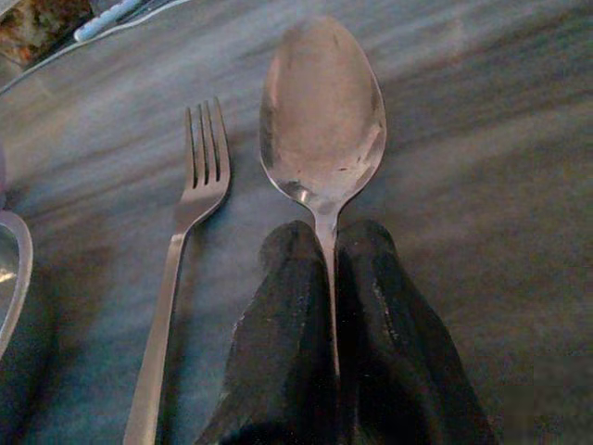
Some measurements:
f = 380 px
Of the surface at (280, 179) and the surface at (101, 229), nearest the camera position is the surface at (280, 179).
From the viewpoint of this photo, the surface at (115, 59) is 31 cm away.
From the viewpoint of this photo, the spoon located at (321, 117) is 13 cm away.
